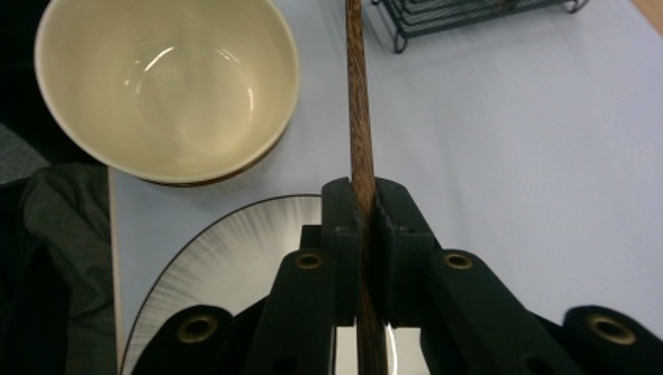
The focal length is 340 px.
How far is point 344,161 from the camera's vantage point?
0.259m

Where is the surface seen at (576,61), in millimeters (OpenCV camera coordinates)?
(226, -115, 310)

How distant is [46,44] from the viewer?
15.4 centimetres

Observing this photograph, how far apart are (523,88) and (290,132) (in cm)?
20.6

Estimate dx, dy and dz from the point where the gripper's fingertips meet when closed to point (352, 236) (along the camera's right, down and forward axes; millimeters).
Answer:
(-4, 5, -36)

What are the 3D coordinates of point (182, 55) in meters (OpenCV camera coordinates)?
(-0.096, -0.085, 0.220)

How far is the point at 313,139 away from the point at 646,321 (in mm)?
260

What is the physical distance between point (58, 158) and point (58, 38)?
338 mm

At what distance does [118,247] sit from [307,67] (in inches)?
7.87

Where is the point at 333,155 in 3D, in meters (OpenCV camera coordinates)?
(0.003, -0.024, 0.261)

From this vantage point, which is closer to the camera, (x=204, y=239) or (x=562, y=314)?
(x=204, y=239)

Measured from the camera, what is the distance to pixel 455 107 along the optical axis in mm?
284

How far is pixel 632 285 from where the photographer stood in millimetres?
234

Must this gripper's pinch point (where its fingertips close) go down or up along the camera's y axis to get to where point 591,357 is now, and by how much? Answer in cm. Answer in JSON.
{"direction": "down", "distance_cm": 1.9}

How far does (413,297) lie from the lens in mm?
78

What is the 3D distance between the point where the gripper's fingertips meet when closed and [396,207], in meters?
0.026

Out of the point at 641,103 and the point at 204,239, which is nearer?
the point at 204,239

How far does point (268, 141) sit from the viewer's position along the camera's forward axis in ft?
0.570

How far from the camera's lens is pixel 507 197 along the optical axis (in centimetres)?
25.5

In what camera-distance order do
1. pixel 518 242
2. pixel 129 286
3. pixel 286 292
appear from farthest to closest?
pixel 518 242
pixel 129 286
pixel 286 292

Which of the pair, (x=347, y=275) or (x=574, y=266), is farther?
(x=574, y=266)

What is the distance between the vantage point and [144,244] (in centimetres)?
22.9

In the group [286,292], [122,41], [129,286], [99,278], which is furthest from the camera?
[99,278]

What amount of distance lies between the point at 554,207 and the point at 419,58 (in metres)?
0.164

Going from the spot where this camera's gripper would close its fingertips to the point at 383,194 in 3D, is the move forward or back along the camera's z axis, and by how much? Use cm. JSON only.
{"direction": "back", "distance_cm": 1.8}

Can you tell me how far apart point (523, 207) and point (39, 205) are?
411 mm

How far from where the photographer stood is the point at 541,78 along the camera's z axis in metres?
0.300
